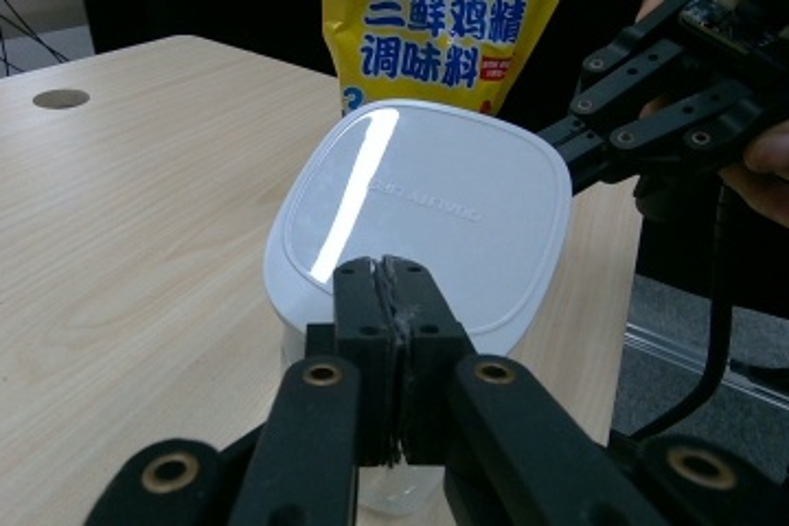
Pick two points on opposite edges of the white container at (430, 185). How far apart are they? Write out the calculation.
True size ≈ 8.0 cm
Opposite edges: (270, 235), (568, 220)
Apparent size = √((568 − 270)² + (235 − 220)²) = 298 px
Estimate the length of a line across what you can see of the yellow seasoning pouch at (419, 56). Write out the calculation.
True size ≈ 11.6 cm
Opposite edges: (332, 56), (527, 56)
Apparent size = 527 − 332 = 195 px
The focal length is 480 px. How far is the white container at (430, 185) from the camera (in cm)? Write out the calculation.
Distance from the camera = focal length × true size ÷ apparent size = 480 × 8.0 ÷ 298 = 12.9 cm
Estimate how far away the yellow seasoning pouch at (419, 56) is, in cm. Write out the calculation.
Distance from the camera = focal length × true size ÷ apparent size = 480 × 11.6 ÷ 195 = 28.6 cm
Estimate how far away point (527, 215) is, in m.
0.13
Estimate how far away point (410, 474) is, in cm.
18.9
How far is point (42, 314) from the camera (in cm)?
25.1
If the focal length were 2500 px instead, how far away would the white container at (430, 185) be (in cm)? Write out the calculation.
Distance from the camera = focal length × true size ÷ apparent size = 2500 × 8.0 ÷ 298 = 67.1 cm
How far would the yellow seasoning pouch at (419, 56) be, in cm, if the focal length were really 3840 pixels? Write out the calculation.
Distance from the camera = focal length × true size ÷ apparent size = 3840 × 11.6 ÷ 195 = 228.4 cm
